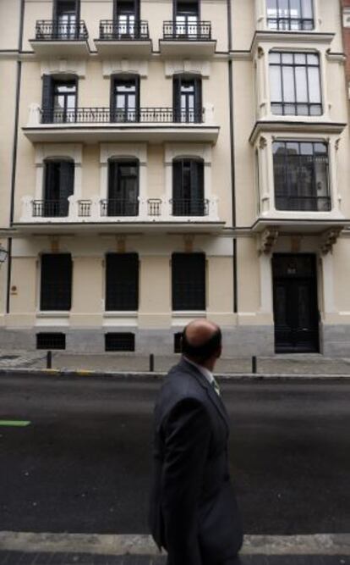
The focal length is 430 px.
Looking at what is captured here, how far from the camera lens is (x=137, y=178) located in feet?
60.4

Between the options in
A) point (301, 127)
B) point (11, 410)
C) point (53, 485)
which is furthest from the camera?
point (301, 127)

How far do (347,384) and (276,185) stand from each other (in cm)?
847

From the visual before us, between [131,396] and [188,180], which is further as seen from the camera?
[188,180]

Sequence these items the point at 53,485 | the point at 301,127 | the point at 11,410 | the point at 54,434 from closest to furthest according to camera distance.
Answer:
1. the point at 53,485
2. the point at 54,434
3. the point at 11,410
4. the point at 301,127

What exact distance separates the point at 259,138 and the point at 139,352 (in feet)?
32.1

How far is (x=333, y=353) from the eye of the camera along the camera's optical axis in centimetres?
1717

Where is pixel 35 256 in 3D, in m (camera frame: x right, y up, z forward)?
(-5.80, 1.09, 17.98)

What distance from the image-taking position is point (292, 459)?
226 inches

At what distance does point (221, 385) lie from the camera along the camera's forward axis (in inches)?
442

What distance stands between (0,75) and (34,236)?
7467 mm

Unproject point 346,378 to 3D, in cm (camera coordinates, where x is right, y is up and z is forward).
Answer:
(495, -276, 1255)

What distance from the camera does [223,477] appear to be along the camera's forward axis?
7.38ft

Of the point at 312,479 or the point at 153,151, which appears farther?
the point at 153,151

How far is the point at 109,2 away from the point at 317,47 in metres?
9.33

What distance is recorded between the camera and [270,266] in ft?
58.1

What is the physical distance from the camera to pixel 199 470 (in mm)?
2012

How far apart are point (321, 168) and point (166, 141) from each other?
6383 mm

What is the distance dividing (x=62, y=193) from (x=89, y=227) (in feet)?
7.69

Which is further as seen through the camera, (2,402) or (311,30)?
(311,30)

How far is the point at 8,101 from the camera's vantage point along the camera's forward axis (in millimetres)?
18844

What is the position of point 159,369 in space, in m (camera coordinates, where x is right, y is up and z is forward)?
(-0.48, -2.68, 13.38)

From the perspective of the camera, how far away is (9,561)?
11.0ft
